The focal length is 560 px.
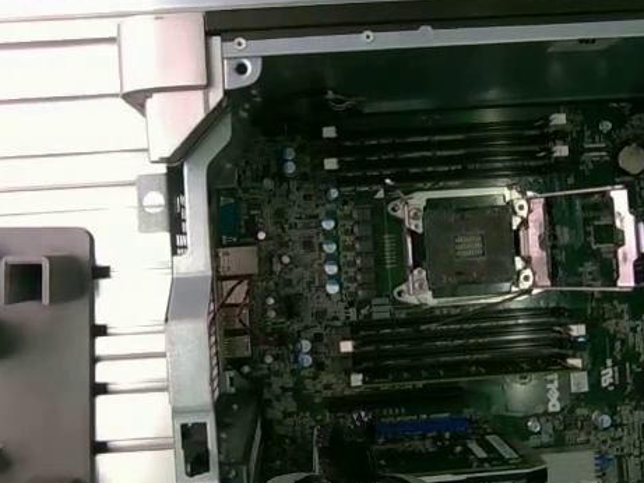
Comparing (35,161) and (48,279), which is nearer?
(48,279)

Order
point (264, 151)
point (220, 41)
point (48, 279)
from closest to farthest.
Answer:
point (220, 41)
point (48, 279)
point (264, 151)

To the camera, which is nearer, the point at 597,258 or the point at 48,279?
the point at 48,279

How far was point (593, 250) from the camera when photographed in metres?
0.373

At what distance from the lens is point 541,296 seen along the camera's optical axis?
371mm

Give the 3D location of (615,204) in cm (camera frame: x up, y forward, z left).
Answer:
(2.2, 32.4, -17.1)

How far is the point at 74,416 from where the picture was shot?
36.9cm

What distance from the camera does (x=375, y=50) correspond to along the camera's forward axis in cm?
21.8

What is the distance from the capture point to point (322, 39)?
0.704ft

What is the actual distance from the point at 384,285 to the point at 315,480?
0.256 meters

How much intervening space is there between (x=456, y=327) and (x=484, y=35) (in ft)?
0.669

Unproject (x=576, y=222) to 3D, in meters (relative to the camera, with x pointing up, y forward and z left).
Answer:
(0.013, 0.373, -0.170)

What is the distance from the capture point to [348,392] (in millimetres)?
363

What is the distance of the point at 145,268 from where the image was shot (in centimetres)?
37.7

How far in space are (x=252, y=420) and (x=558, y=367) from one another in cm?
19.7

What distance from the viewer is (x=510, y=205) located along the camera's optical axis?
366 mm

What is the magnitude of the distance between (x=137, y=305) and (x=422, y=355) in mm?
195

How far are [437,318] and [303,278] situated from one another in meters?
0.092

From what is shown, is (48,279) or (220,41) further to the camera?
(48,279)

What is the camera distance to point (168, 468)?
0.376 meters

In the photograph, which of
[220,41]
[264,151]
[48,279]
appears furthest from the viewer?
[264,151]

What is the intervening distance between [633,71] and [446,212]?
131mm

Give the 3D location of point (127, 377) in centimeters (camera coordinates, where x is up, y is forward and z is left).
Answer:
(-9.3, 37.6, 13.3)
